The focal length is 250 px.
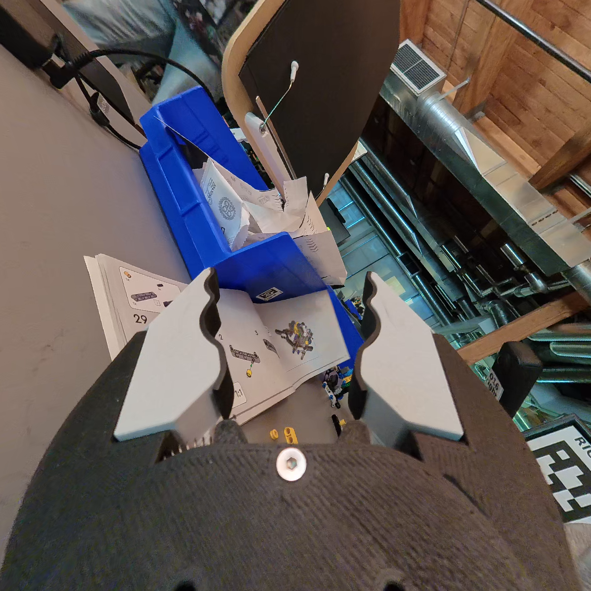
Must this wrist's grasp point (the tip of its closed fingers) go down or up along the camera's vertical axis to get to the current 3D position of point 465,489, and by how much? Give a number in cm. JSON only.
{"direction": "down", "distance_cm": 5.3}

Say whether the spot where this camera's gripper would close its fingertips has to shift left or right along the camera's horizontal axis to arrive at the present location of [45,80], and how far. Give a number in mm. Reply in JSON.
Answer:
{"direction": "left", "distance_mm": 204}

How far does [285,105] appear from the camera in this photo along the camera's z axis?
0.351m

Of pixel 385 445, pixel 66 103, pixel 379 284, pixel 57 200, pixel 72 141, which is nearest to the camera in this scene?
pixel 385 445

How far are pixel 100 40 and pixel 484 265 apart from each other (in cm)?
510.8

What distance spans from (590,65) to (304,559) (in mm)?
3617

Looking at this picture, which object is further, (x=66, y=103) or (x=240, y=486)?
(x=66, y=103)

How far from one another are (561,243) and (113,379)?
3.257 m

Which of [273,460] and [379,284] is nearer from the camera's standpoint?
[273,460]

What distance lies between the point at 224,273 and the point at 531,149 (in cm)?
407.1

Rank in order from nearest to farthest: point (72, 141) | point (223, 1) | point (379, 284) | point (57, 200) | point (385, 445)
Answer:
point (385, 445)
point (379, 284)
point (57, 200)
point (72, 141)
point (223, 1)

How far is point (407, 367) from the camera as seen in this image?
0.076m

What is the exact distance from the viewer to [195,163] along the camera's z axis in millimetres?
296

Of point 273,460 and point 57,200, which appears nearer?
point 273,460

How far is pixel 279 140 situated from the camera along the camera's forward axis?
373mm

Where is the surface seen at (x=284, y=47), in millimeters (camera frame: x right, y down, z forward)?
(-13, -308, 308)

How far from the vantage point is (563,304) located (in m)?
2.528

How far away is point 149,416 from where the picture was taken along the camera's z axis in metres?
0.062

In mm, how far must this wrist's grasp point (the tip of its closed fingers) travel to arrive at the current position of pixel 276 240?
74

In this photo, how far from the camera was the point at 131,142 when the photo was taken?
0.897ft

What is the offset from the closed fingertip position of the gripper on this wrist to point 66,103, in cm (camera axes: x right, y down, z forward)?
(-19.6, -15.0, 6.0)

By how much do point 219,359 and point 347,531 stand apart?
0.173ft

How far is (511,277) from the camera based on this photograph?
11.826 ft

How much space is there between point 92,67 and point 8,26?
168 mm

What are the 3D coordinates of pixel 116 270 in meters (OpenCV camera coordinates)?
(-0.113, -0.016, 0.157)

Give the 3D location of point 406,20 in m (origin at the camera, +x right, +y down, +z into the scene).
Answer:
(1.339, -3.316, 2.993)

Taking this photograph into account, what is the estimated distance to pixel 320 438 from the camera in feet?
1.022
